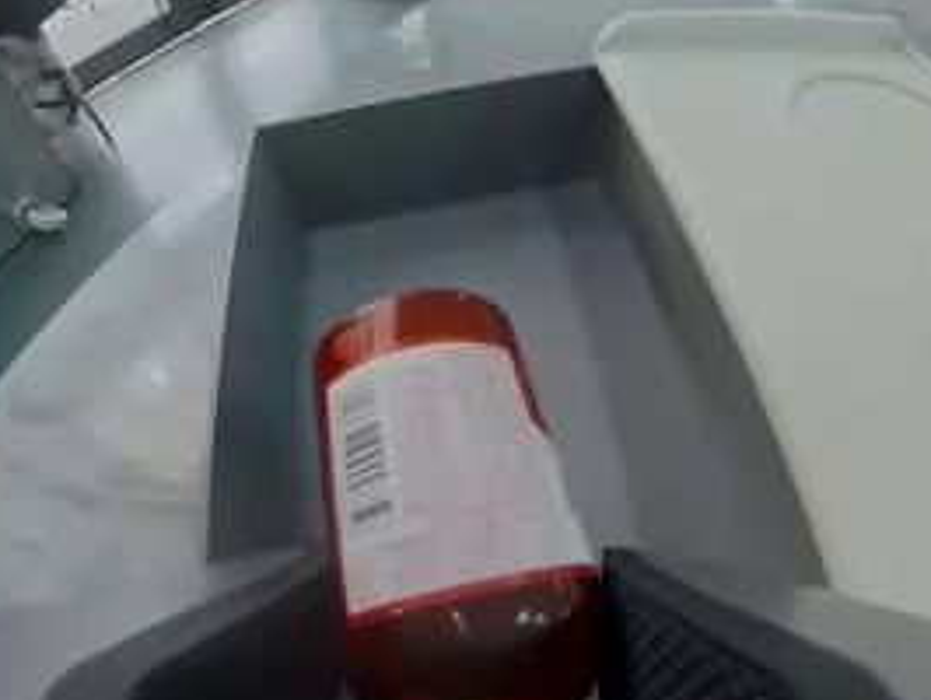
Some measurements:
Input: Do you know how wide the white-and-red label at [446, 477] is?
Output: around 4cm
Input: Please estimate how far the white-and-red label at [446, 477] lies from the bottle at [463, 554].
Output: around 1cm
Input: Can you tell how far the white-and-red label at [446, 477] is from the camera?
Output: around 8cm
